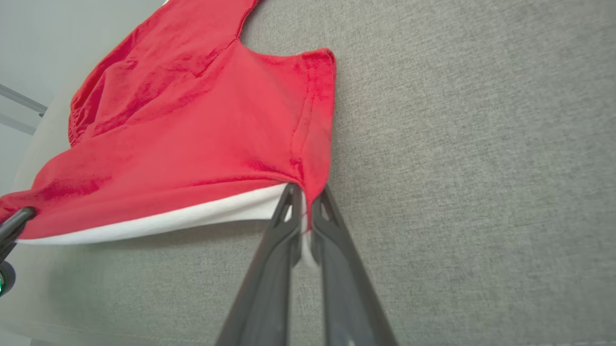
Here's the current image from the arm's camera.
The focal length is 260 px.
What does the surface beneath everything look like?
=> It is a plain grey surface with a fine, fabric-like texture.
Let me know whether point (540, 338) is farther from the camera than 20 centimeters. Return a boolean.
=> false
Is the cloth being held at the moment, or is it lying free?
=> It's being held
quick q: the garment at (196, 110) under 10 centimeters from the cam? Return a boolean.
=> false
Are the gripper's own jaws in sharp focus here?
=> No, they're blurry
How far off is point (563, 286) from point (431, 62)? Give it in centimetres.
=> 12.3 centimeters
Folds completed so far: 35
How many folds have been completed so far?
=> 35 folds
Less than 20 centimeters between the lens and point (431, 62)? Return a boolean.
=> true
